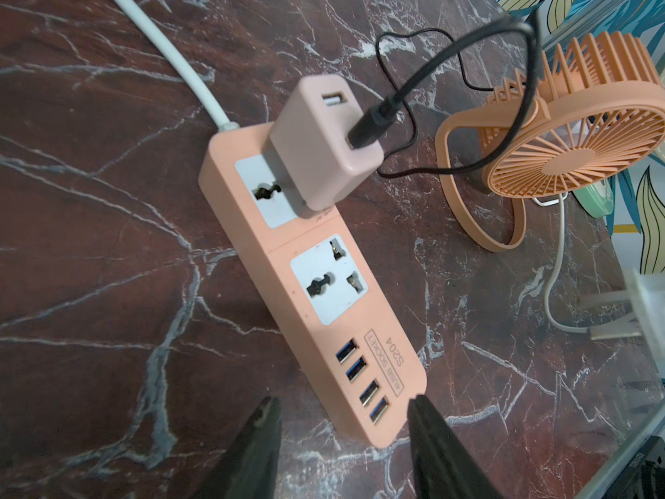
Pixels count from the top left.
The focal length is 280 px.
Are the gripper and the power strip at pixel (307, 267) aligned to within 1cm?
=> No
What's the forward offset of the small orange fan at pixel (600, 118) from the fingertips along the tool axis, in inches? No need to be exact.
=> 6in from the fingertips.
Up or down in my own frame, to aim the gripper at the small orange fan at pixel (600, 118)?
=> You'd move up.
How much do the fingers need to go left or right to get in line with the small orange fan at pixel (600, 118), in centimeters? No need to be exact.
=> Roughly 19cm right.
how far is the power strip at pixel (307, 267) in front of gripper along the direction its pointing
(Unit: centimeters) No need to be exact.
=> 5cm forward.
